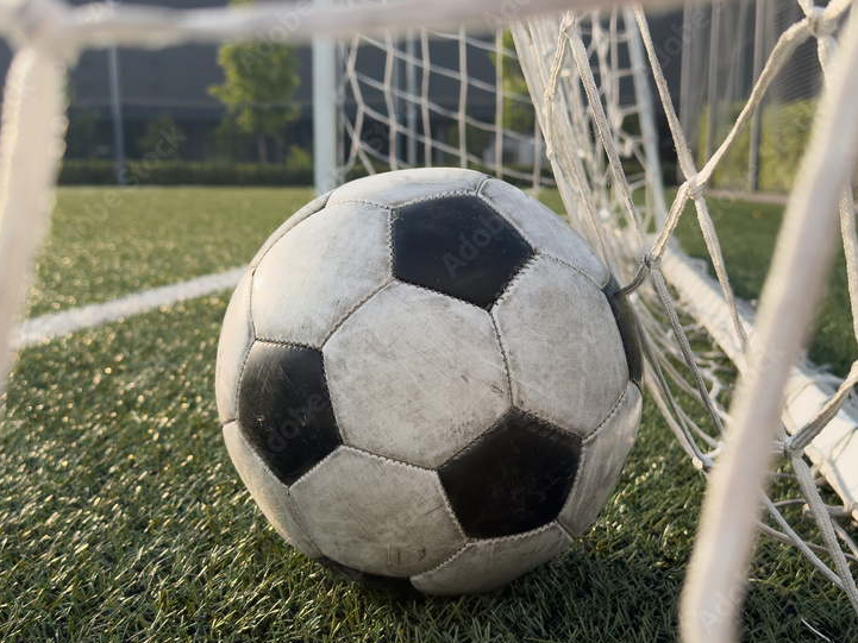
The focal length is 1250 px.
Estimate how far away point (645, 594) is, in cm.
70.1
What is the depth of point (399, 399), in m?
0.62
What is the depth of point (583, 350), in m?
0.65
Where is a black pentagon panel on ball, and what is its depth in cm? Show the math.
Pixel: (457, 248)
Endpoints: (393, 232), (524, 265)
Size in the image = √((524 − 393)² + (265 − 232)²) = 135 px
Real size ≈ 6.9 cm
Depth = focal length × real size / size in the image = 1250 × 6.9 / 135 = 63.9 cm
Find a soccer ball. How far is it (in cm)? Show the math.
Pixel: (430, 383)
Endpoints: (298, 212), (558, 550)
Size in the image = √((558 − 298)² + (550 − 212)²) = 426 px
Real size ≈ 21.8 cm
Depth = focal length × real size / size in the image = 1250 × 21.8 / 426 = 64.0 cm
